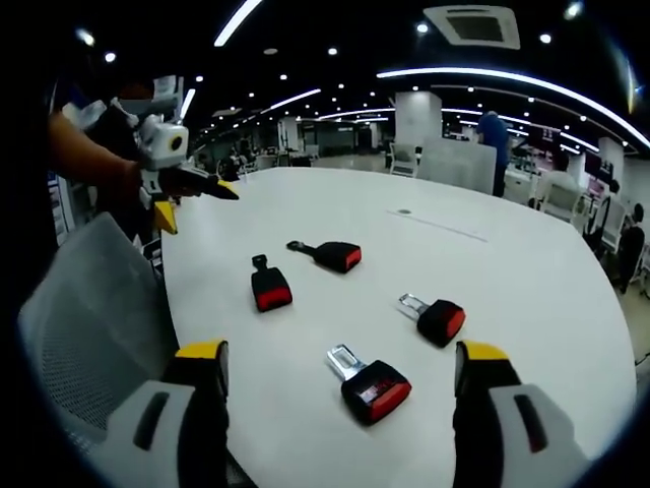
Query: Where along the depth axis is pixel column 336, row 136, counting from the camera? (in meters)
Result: 5.613
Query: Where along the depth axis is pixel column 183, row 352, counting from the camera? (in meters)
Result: 0.081
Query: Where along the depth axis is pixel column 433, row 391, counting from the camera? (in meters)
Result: 0.156
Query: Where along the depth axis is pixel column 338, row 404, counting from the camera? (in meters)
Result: 0.157
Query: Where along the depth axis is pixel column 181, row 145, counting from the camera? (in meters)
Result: 0.241
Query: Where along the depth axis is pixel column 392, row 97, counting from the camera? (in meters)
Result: 4.487
